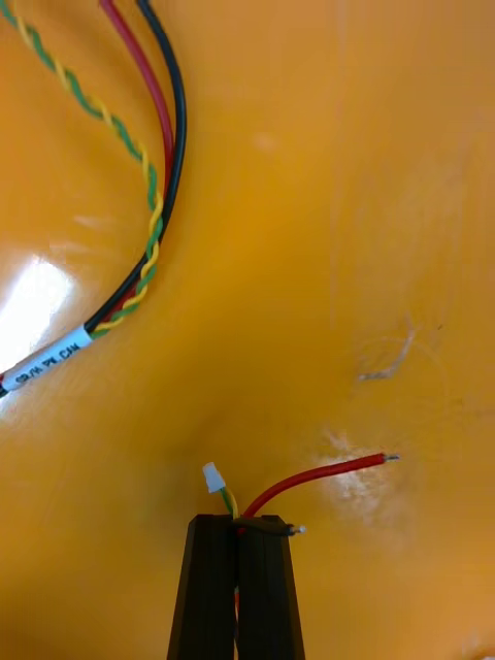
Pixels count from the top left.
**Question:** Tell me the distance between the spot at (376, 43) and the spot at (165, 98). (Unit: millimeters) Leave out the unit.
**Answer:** 40

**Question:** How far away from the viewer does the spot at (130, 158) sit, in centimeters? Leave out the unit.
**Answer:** 7.8

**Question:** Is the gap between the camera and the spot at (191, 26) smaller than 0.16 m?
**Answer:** yep

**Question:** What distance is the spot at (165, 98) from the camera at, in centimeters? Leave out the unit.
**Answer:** 7.4

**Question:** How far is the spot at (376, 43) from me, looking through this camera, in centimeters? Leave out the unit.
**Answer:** 7.3

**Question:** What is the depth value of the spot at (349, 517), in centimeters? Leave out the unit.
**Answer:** 11.0

